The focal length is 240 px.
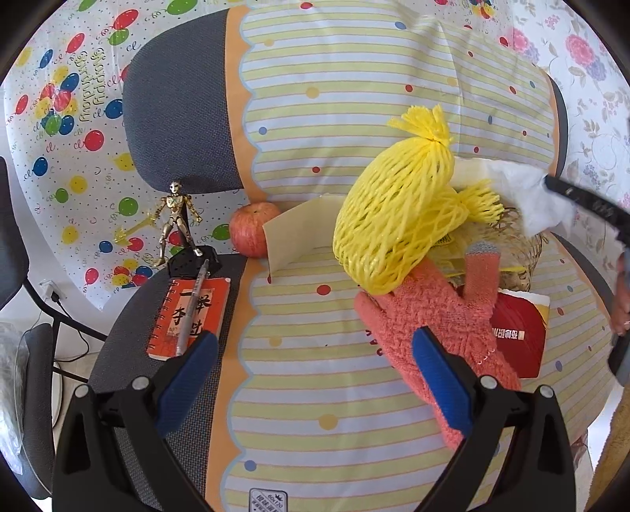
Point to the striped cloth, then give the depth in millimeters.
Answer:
[315, 394], 178 millimeters

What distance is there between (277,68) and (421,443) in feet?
1.263

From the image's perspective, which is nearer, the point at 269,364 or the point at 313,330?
the point at 269,364

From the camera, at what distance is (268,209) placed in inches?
11.64

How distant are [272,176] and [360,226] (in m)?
0.177

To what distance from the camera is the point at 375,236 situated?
0.490ft

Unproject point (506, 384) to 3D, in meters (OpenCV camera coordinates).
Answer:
(0.138, 0.085, 0.118)

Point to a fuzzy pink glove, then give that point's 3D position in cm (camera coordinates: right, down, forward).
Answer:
(425, 315), at (7.8, 3.5, 15.6)

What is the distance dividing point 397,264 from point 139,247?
1.792 ft

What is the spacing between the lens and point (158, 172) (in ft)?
0.853

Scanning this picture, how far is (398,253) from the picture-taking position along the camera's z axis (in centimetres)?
14.6

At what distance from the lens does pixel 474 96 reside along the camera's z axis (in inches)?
8.59

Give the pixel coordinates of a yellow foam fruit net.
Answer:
[398, 225]

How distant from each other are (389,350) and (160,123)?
356mm

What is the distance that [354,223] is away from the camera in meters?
0.161

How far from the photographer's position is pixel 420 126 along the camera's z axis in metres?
0.149

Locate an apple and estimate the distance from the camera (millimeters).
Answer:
(252,229), 278 millimeters

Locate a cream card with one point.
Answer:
[291, 236]

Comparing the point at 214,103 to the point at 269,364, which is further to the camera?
the point at 214,103

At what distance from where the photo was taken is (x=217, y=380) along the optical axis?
0.619 ft

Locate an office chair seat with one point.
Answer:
(145, 374)

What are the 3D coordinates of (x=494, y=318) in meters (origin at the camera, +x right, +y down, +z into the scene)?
(0.146, 0.042, 0.155)
